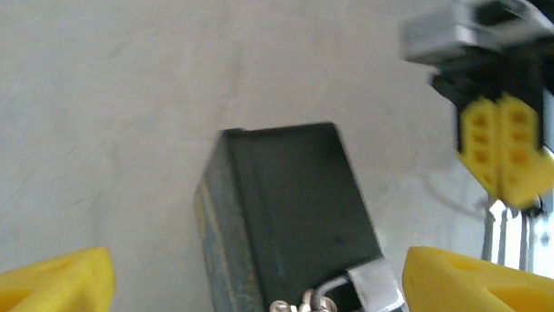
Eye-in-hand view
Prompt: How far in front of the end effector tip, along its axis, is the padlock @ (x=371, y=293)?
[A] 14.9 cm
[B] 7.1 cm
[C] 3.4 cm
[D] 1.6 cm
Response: B

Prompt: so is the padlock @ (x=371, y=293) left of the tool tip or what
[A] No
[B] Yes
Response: A

